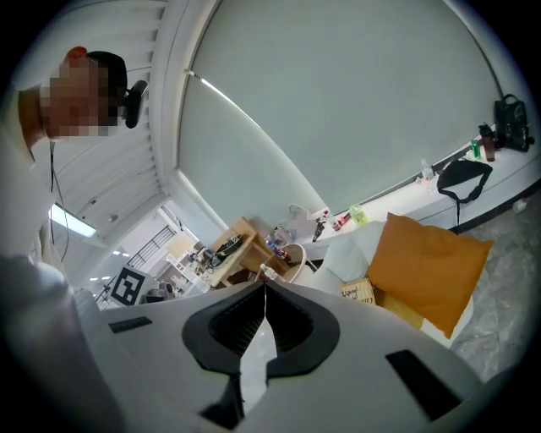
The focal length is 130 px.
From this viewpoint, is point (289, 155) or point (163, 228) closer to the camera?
point (289, 155)

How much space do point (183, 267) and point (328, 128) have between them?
5.832 meters

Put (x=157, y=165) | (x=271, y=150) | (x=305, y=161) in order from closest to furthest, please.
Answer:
(x=305, y=161)
(x=271, y=150)
(x=157, y=165)

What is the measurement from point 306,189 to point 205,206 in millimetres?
1863

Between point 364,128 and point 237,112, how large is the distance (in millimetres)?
1061

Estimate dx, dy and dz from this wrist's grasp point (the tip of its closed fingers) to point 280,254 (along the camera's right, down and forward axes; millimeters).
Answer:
(112, 281, 994)

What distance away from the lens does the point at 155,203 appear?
250.1cm

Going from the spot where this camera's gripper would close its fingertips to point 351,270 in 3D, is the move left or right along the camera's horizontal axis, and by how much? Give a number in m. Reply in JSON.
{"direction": "right", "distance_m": 0.493}

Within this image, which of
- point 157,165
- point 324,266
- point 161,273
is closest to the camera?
point 324,266

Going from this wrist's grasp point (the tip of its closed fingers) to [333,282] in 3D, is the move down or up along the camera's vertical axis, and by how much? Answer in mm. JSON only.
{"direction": "down", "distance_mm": 337}

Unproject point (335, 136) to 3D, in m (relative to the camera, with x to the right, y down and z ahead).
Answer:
(0.458, -0.549, 0.732)

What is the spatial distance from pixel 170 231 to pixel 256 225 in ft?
17.962

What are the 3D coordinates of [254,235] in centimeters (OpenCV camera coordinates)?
(-18.4, 24.3, 160.9)

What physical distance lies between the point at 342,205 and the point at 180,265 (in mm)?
5614

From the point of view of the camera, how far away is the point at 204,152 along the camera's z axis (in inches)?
59.10

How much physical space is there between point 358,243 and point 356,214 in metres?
0.251

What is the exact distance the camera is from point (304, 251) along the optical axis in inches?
42.70

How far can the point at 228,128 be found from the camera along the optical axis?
1126 millimetres

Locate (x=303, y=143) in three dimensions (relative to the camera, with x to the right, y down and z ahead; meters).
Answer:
(0.269, -0.556, 0.870)

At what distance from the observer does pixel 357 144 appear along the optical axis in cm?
68.3

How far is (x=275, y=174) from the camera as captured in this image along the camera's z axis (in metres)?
1.259

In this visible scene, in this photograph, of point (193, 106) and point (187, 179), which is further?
point (187, 179)

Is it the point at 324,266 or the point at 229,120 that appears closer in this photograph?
the point at 324,266

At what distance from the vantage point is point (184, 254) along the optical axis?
4002mm

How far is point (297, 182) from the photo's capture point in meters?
1.205

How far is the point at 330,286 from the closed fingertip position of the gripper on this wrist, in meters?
0.751

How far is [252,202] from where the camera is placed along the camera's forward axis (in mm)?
1667
